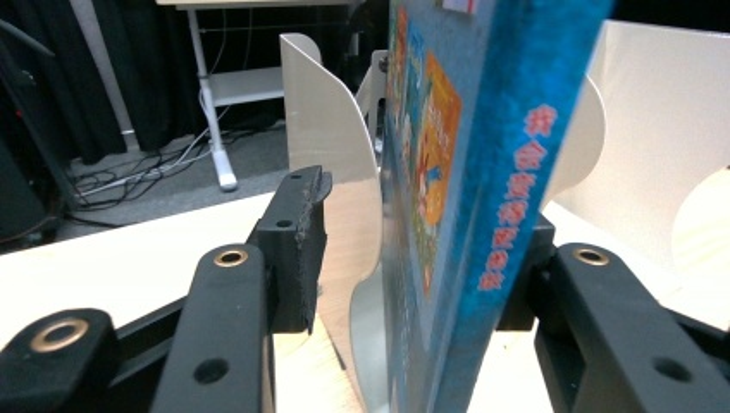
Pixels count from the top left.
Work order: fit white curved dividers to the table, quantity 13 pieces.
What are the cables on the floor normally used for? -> They are normally used to carry power or signals between devices.
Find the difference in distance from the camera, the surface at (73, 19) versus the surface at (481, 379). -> 125.8 cm
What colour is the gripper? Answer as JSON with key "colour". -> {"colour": "black"}
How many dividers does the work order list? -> The work order lists 13 pieces.
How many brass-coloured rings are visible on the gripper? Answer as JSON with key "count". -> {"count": 3}
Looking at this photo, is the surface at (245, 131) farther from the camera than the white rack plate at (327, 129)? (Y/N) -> Y
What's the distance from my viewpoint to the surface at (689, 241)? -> 33.5 cm
